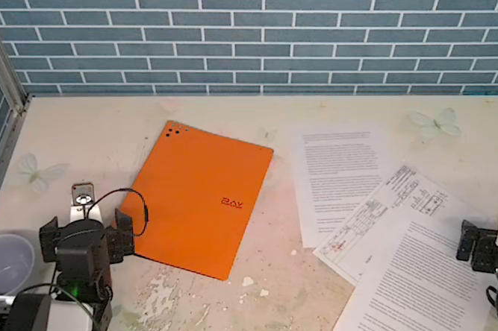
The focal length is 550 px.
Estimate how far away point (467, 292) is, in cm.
94.4
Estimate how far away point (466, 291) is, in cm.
94.6
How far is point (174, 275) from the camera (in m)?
0.961
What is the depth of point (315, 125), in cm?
121.2
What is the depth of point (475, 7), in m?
1.106
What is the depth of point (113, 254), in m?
0.874
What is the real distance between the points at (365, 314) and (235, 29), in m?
0.611
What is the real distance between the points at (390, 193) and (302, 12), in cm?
40.4
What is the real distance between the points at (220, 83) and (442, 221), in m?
0.566
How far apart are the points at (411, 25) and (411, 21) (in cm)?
0.8
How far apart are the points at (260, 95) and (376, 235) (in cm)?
44.7
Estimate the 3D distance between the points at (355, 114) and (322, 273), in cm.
40.7
